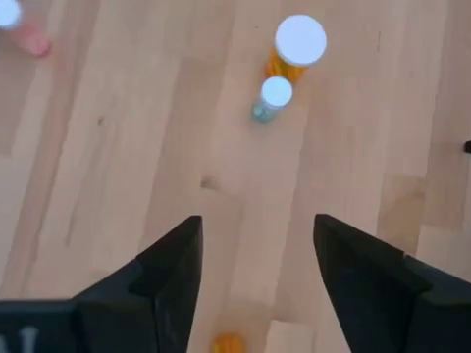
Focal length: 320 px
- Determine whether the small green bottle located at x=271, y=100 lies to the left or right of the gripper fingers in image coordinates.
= right
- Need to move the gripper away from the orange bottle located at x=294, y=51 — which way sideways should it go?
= left
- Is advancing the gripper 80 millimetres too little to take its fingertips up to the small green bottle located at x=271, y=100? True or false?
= true
